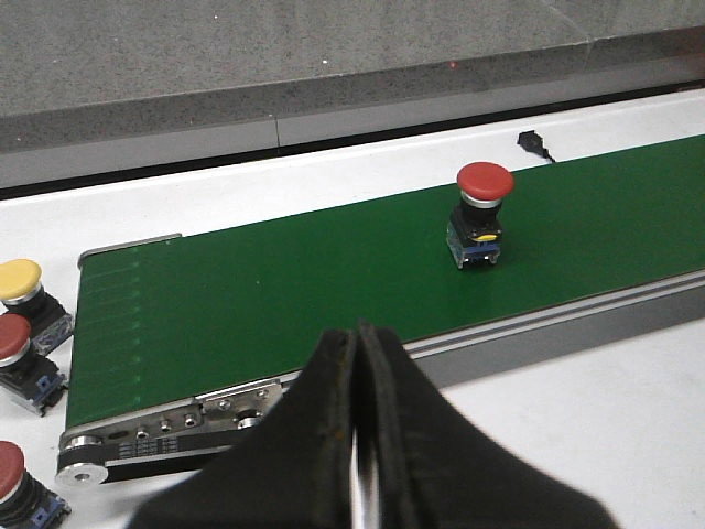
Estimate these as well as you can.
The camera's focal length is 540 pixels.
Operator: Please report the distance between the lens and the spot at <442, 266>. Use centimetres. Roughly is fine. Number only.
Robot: 41
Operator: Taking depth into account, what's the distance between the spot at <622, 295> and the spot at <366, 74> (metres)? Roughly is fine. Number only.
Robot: 0.34
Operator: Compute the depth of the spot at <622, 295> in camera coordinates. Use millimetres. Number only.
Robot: 396
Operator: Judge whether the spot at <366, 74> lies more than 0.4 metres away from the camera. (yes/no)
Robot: Yes.
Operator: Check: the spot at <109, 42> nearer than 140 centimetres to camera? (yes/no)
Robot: Yes.
